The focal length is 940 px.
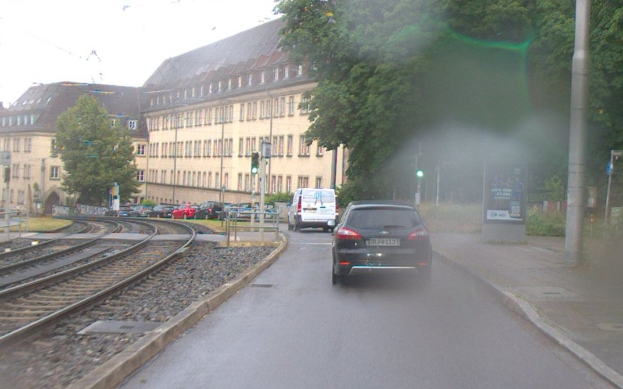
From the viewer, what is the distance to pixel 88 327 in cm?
1029

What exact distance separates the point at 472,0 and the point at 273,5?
1379 centimetres

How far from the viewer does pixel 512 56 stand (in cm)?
5076

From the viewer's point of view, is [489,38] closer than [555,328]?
No

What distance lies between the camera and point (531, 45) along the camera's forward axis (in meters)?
42.8

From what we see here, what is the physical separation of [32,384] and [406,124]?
43625 mm

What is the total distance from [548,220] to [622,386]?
31.2 metres

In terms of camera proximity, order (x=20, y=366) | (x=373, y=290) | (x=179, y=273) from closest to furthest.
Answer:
(x=20, y=366)
(x=373, y=290)
(x=179, y=273)

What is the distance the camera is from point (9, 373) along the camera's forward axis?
8.11 metres

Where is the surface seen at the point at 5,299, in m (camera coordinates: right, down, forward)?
(-4.41, 1.44, 13.97)

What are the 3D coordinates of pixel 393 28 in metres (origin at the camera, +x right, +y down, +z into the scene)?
(4.87, -9.36, 55.36)

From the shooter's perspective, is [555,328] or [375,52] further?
[375,52]

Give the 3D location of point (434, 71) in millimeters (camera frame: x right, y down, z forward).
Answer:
(6477, -6156, 48810)

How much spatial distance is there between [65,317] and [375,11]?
156 ft

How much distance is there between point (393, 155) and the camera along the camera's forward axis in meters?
51.9

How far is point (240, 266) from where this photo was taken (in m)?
18.3

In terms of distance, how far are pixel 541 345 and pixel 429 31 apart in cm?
4229

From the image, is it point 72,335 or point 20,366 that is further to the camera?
point 72,335

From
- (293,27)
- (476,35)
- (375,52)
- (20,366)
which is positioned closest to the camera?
(20,366)

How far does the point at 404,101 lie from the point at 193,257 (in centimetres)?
2917

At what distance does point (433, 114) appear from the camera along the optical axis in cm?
4904

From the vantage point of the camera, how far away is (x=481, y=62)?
52026 millimetres

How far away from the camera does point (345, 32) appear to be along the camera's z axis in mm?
55791
